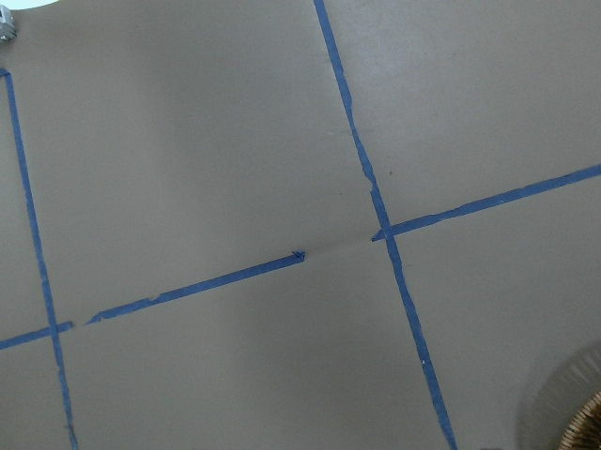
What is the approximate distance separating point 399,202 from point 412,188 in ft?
0.061

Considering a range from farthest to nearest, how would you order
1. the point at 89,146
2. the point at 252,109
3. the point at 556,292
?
the point at 89,146
the point at 252,109
the point at 556,292

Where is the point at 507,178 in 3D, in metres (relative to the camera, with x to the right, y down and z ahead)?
(0.199, -0.044, 0.420)

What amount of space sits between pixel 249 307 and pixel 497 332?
24.4 centimetres

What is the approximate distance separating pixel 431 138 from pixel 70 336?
0.453m

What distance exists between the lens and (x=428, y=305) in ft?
1.385

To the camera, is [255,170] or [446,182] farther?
[255,170]

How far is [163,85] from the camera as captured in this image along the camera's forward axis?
1.660ft

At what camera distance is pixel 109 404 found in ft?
1.566

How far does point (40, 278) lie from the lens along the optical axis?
51.2cm

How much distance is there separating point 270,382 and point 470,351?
0.198 metres

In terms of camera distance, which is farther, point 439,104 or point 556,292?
point 439,104

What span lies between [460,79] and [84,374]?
1.694ft

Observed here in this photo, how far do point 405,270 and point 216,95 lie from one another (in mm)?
283

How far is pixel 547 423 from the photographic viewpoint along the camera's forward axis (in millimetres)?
390

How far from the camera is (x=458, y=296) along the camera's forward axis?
41.8 centimetres

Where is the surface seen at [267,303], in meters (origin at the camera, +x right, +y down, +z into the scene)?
(-0.036, 0.084, 0.455)

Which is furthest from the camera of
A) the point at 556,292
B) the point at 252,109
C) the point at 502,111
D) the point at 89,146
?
the point at 89,146

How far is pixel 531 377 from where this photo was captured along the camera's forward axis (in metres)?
0.398

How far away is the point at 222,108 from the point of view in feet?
1.602

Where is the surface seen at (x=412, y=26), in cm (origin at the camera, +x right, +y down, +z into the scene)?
(11.6, -20.7, 45.5)

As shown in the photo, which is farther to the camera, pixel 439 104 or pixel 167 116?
pixel 167 116

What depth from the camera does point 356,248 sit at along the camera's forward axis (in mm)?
442
